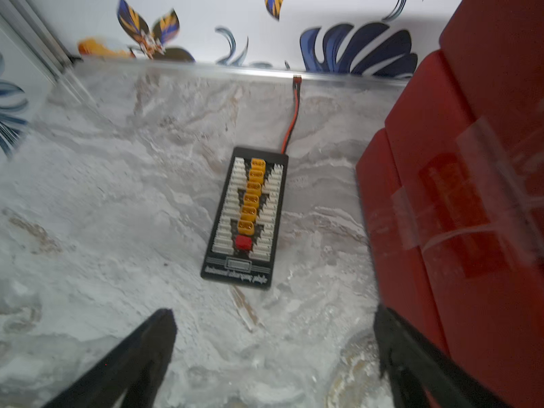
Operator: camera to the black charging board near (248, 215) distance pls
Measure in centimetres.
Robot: Approx. 23.4 centimeters.
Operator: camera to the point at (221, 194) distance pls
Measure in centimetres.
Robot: Approx. 26.5 centimeters.
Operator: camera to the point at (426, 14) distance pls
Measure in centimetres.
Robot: Approx. 30.0 centimeters.
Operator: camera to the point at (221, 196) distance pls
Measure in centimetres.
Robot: Approx. 26.5 centimeters.
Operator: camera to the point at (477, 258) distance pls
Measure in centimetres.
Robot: Approx. 11.8 centimeters.
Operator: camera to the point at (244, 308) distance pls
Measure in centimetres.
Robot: Approx. 22.2 centimeters.
